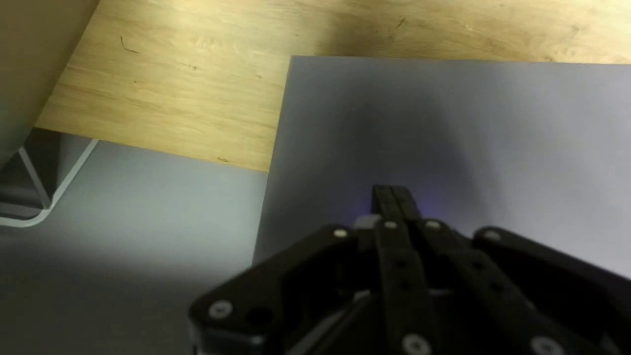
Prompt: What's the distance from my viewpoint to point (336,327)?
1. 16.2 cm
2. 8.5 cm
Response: 2.

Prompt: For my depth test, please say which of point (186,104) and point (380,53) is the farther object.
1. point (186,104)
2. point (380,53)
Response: 1.

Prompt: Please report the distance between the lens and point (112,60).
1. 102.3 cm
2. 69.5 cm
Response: 2.

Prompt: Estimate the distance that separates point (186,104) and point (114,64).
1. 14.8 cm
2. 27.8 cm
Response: 1.

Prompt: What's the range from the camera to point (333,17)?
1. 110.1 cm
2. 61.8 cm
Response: 2.

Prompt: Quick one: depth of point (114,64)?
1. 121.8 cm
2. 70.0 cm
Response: 2.

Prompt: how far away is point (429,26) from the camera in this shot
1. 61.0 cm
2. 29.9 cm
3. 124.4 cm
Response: 1.

